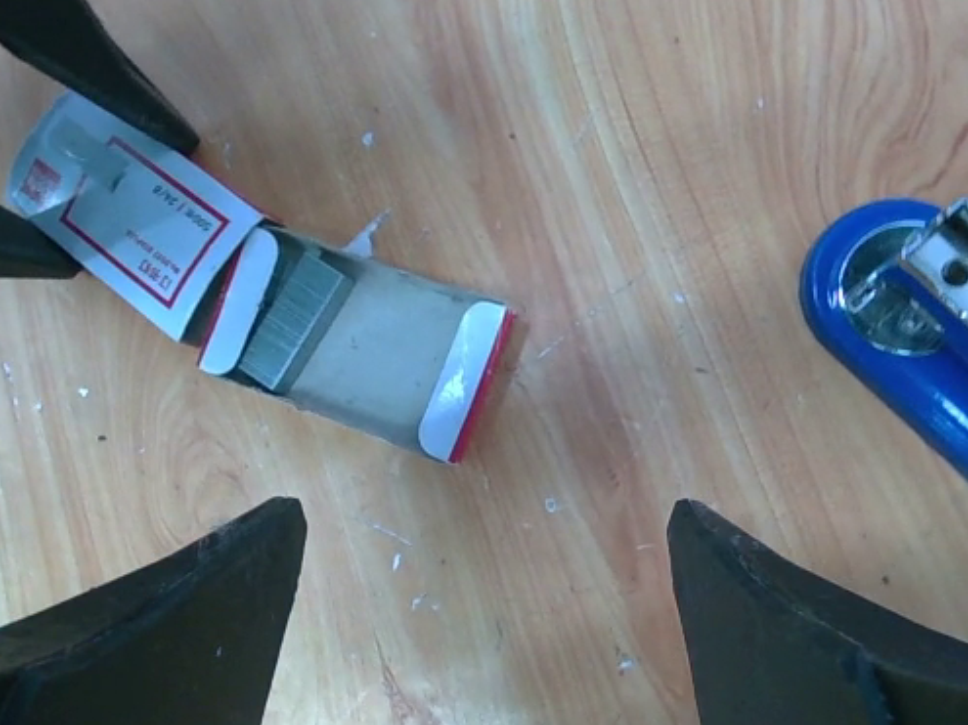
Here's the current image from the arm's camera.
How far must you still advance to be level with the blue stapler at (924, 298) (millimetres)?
~27 millimetres.
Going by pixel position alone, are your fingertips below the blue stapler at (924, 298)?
Yes.
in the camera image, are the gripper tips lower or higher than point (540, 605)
Higher.
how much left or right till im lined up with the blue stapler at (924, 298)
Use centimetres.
Right: 8.2 centimetres.
